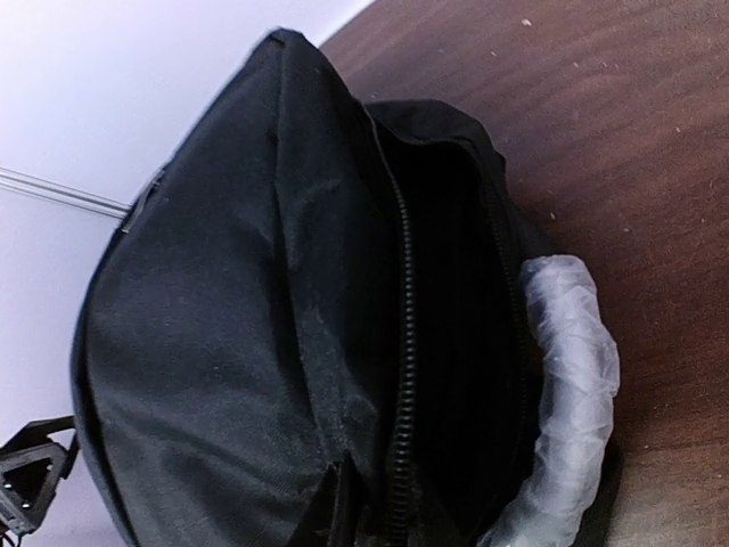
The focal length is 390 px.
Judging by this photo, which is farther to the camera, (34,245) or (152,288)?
(34,245)

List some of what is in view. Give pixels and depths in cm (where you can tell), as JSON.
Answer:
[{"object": "zipper", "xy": [404, 343]}, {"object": "pale grey handle", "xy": [570, 377], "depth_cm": 9.3}]

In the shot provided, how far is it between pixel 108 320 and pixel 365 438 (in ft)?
0.404

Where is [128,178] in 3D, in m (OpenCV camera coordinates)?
(-0.478, -0.184, 0.646)

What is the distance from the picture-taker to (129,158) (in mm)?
591

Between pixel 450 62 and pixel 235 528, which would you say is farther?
pixel 450 62

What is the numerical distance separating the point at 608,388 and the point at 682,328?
0.224ft

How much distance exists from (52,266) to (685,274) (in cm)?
91.2

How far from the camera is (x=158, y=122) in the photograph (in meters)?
0.518

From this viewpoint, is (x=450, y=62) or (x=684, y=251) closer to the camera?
(x=684, y=251)

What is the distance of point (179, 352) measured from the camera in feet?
0.406

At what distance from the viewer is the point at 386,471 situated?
0.077m

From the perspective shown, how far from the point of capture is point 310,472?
0.339ft

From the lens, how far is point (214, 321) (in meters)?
0.120

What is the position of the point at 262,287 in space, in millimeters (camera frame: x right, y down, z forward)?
(-33, 5, 115)

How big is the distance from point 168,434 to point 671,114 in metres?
0.258

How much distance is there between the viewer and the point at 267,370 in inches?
4.35

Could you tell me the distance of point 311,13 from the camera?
373 millimetres
